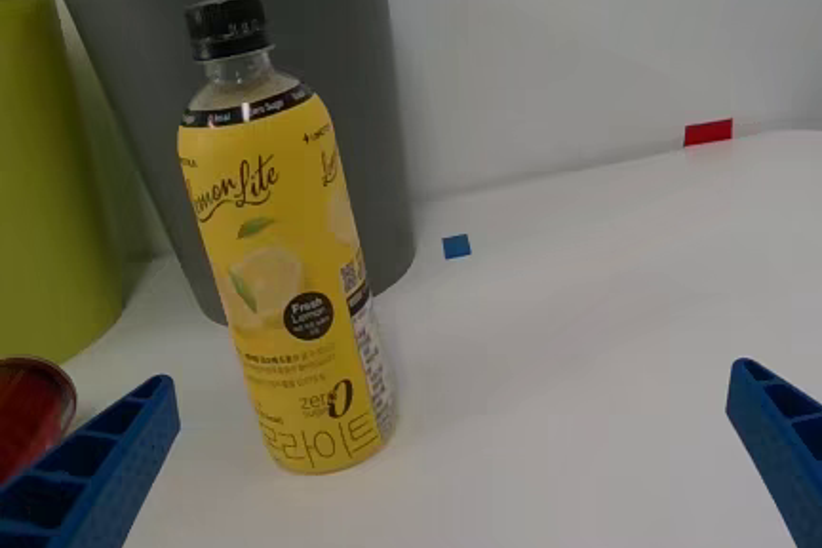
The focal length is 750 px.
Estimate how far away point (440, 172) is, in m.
0.638
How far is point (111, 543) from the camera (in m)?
0.112
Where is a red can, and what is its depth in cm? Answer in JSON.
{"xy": [37, 406], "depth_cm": 35.8}
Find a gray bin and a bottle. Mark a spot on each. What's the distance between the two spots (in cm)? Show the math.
Gray bin: at (328, 12), depth ≈ 41.7 cm
Bottle: at (265, 177), depth ≈ 28.4 cm
Gap across the image ≈ 9.2 cm
Depth gap = 41.7 - 28.4 = 13.3 cm
Distance = √(gap across the image² + depth gap²) = √(9.2² + 13.3²) = 16.2 cm
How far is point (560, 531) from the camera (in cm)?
28.1
